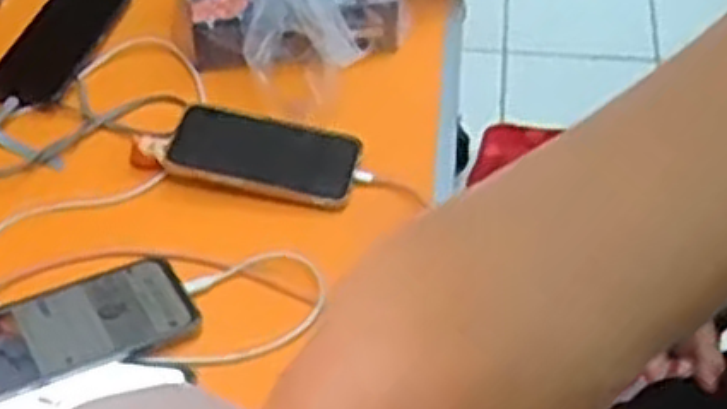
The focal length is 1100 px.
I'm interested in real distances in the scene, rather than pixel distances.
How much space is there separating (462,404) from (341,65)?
2.523 feet

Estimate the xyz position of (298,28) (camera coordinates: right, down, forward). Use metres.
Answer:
(-0.055, -0.146, 0.919)

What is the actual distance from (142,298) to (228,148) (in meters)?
0.17

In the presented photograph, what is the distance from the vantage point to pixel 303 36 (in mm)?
921

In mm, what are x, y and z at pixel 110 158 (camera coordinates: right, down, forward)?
(-207, -38, 889)

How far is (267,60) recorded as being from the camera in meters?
0.93

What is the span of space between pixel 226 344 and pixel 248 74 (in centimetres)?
26.4

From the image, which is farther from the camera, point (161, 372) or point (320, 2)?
point (320, 2)

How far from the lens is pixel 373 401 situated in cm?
17.9

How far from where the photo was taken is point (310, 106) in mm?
898

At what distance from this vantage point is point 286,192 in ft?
2.82

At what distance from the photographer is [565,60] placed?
2.42 metres

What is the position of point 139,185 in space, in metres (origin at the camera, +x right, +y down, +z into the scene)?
(-0.180, -0.015, 0.872)

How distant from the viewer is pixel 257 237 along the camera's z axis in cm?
87.5

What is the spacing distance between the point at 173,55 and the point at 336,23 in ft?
0.51

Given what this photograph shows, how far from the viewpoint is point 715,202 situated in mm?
182

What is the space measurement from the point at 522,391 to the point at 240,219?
0.71m

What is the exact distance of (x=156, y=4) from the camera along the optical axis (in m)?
1.02

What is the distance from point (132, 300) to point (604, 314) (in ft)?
2.09
